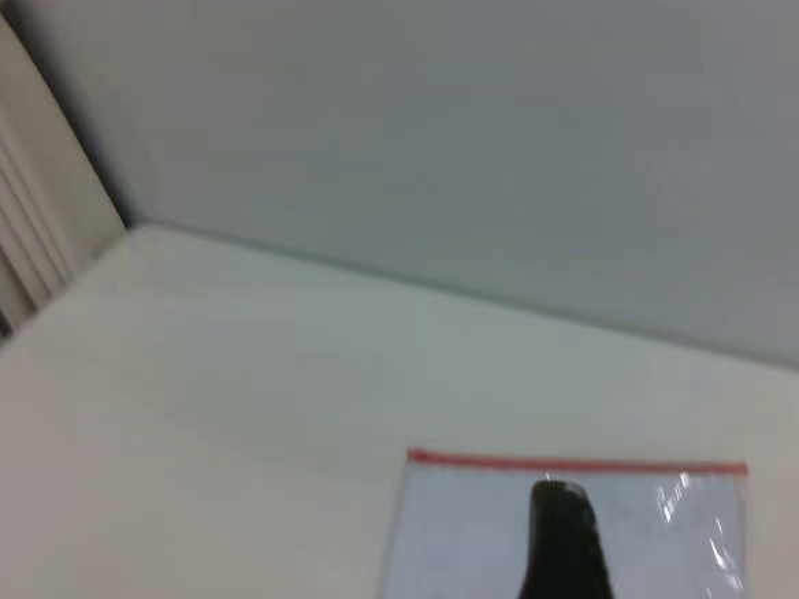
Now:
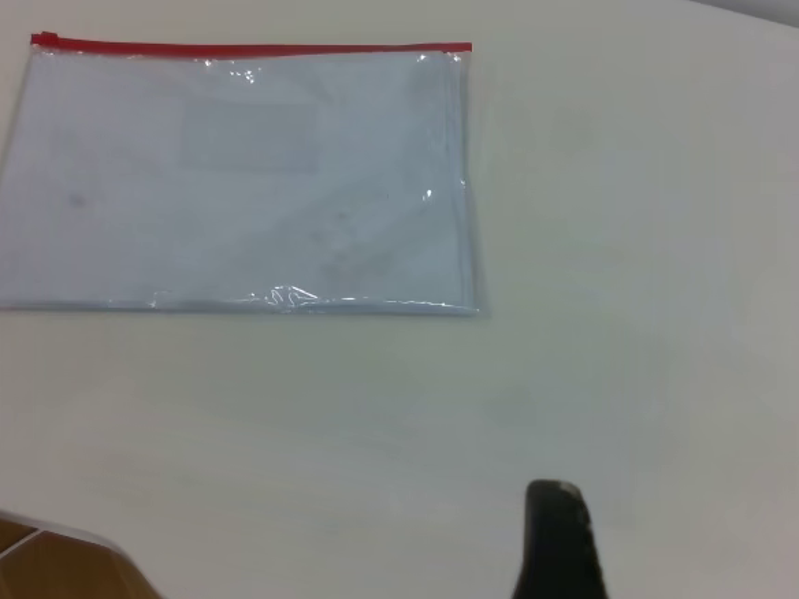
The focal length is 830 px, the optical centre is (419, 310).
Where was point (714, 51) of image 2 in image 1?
out of view
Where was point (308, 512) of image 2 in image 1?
out of view
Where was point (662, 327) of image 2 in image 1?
out of view
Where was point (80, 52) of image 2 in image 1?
[443, 467]
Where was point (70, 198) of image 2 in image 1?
[437, 596]
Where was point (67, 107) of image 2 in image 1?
[435, 514]
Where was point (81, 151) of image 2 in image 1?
[444, 554]
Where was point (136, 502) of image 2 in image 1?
out of view
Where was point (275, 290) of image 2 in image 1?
out of view
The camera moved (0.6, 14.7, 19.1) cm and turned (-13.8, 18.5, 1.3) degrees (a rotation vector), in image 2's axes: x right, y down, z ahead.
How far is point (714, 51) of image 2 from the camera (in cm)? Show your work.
Same point in image 1: out of view, so can't triangulate
Depth ~ 68.4 cm
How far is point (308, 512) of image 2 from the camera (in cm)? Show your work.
Same point in image 1: out of view, so can't triangulate
Depth ~ 46.3 cm
